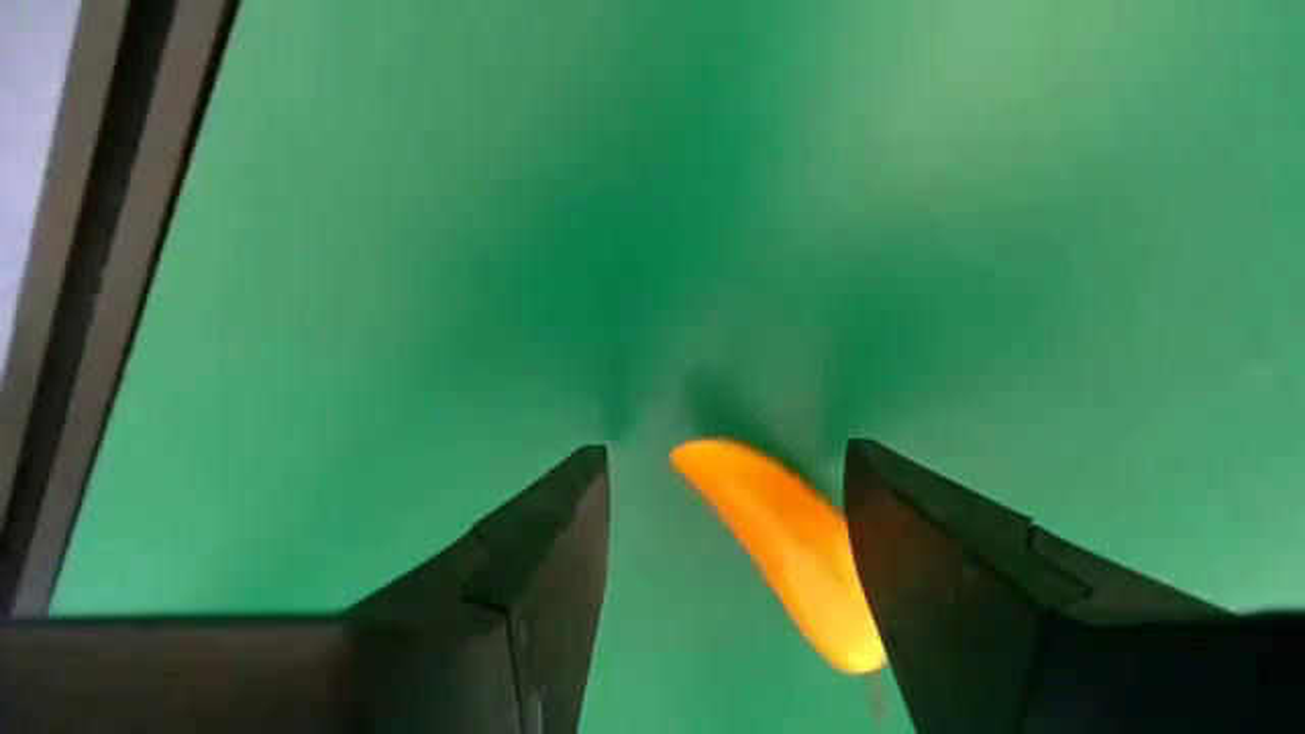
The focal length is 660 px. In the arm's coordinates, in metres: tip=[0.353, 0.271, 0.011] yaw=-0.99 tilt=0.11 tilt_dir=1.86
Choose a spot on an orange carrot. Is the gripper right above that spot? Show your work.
Orange carrot: at (786, 551)
Spot straight below the gripper: (714, 471)
Offset right in the picture ≈ 0.013 m
Offset up in the picture ≈ -0.012 m
Picture right, in the arm's axes = (cos(yaw), sin(yaw)) = (cos(-0.99), sin(-0.99)) = (0.549, -0.836)
Picture up, in the arm's axes = (-sin(yaw), cos(yaw)) = (0.836, 0.549)
Move = offset right × picture right + offset up × picture up = 0.013 × (0.549, -0.836) + (-0.012) × (0.836, 0.549) = (-0.003, -0.017) m
New position = tip + move = (0.353, 0.271) + (-0.003, -0.017) = (0.350, 0.254) m
Distance to move = √((-0.003)² + (-0.017)²) = 0.017 m
Lined up (within 0.02 m)? 0.017 < 0.02, so yes
